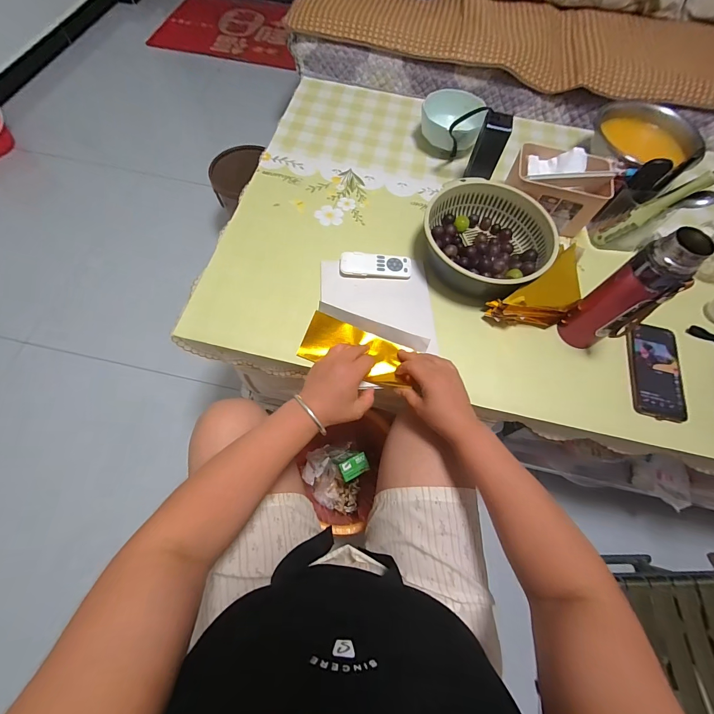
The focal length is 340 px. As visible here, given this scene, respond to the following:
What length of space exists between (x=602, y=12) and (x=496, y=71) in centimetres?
55.6

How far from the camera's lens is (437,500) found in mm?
477

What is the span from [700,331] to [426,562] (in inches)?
24.18

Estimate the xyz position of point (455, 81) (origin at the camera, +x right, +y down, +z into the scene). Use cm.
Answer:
(33.1, -92.8, 114.4)

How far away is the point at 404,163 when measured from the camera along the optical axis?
0.739 m

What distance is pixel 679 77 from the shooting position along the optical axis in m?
1.119

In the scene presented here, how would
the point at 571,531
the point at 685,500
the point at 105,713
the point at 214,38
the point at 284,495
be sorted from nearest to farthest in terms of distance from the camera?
the point at 105,713 → the point at 571,531 → the point at 284,495 → the point at 685,500 → the point at 214,38

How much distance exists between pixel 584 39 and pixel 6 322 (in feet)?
8.183

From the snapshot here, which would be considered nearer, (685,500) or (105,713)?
(105,713)

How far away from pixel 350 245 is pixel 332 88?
493mm

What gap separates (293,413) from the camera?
429 mm

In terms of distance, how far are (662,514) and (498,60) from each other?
144.4cm

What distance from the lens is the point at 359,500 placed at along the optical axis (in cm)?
77.5

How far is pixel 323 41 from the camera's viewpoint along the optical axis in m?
1.142

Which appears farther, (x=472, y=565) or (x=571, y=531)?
(x=472, y=565)

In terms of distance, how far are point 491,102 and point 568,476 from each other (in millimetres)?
1203

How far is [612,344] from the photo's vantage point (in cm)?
57.3

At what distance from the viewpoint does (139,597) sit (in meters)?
0.265

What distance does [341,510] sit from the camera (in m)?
0.771

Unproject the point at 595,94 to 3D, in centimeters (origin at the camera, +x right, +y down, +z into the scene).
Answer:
(77.4, -85.0, 109.9)

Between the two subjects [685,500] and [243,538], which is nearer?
[243,538]

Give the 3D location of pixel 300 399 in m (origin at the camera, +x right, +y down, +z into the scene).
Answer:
(-0.075, 0.057, 0.453)

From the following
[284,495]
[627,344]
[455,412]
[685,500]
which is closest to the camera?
[455,412]
